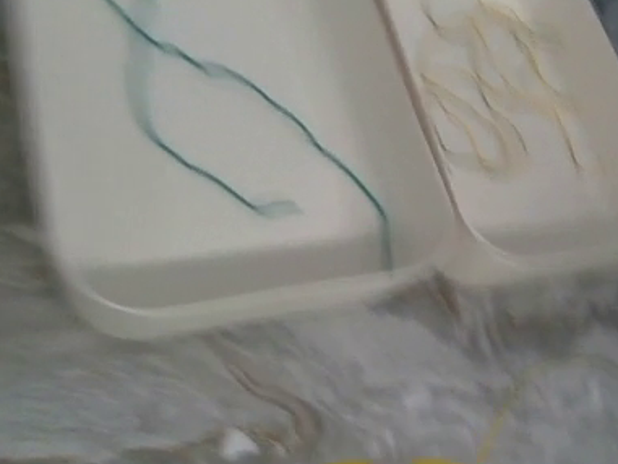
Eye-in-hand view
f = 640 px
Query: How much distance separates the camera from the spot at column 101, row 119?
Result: The camera is 465 mm from the spot at column 101, row 119.
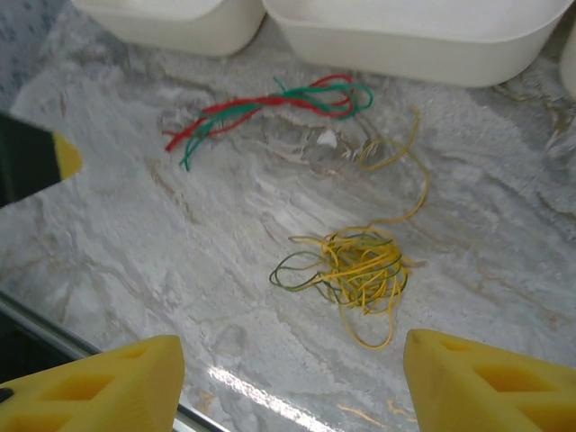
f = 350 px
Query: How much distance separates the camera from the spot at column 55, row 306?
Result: The camera is 417 mm from the spot at column 55, row 306.
